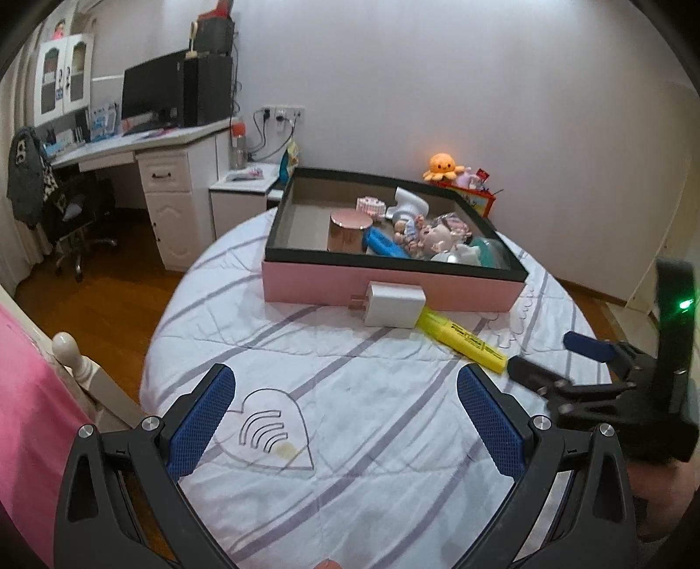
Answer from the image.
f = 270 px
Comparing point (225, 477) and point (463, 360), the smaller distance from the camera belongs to point (225, 477).
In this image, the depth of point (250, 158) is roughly 133.7 centimetres.
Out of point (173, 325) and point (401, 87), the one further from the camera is point (401, 87).
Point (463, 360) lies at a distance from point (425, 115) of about 135.9 centimetres.
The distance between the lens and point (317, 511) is 11.8 centimetres.
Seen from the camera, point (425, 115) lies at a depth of 113.9 centimetres.
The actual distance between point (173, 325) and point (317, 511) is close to 18.8 centimetres.
